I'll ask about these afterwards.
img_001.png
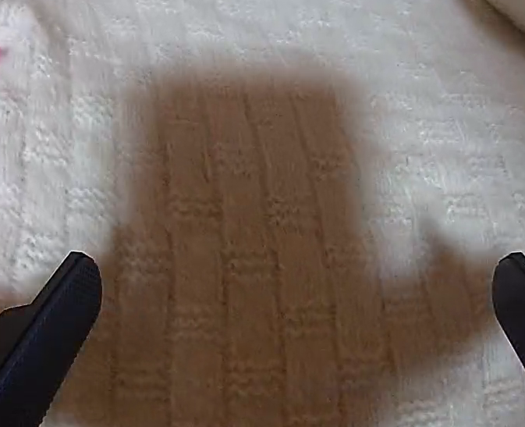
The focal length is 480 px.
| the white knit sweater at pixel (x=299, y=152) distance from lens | 177 millimeters |
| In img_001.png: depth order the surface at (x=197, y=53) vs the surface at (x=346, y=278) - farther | The surface at (x=197, y=53) |
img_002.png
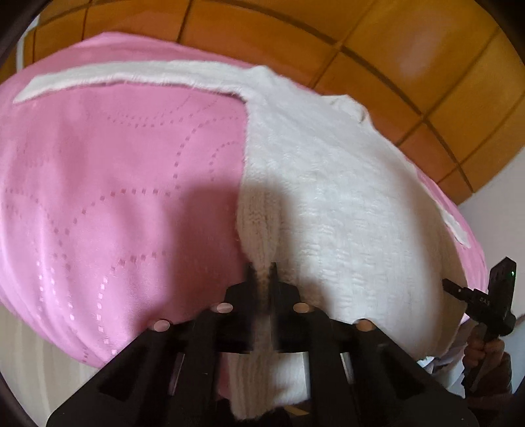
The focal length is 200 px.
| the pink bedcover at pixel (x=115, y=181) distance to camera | 120 millimeters |
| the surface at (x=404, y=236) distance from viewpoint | 193 millimeters |
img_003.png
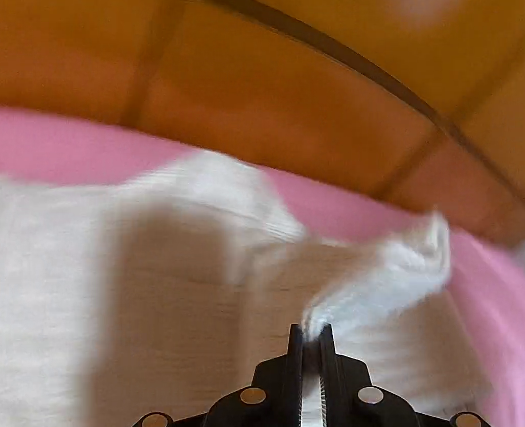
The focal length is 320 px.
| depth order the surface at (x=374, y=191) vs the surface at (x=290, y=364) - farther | The surface at (x=374, y=191) |
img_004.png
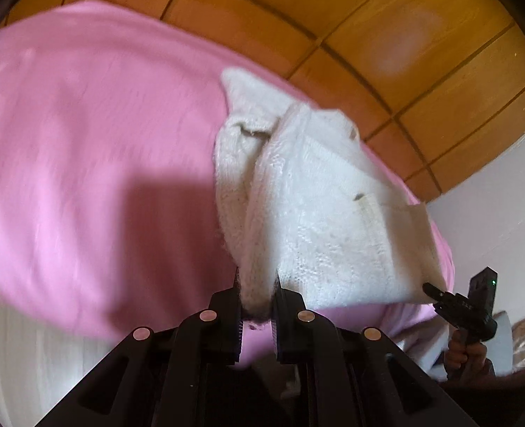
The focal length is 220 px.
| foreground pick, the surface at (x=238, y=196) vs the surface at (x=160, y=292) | The surface at (x=160, y=292) |
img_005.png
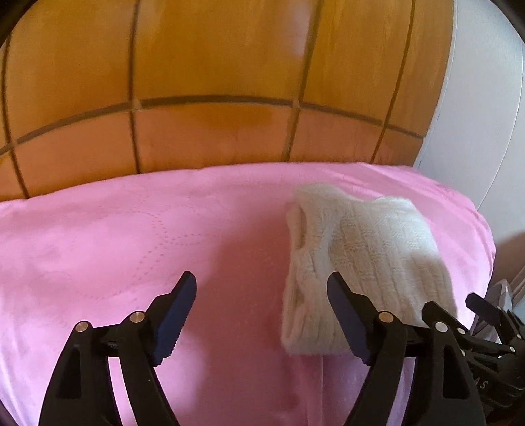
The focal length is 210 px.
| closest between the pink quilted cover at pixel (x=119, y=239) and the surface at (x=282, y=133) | The pink quilted cover at pixel (x=119, y=239) |
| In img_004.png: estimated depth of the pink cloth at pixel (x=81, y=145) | 104 millimeters |
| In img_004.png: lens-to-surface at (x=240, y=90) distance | 237 millimeters |
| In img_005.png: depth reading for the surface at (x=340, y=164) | 633 millimeters |
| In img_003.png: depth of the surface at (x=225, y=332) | 179 millimeters |
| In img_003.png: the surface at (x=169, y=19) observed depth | 238 millimeters |
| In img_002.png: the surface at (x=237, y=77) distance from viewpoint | 260 millimeters |
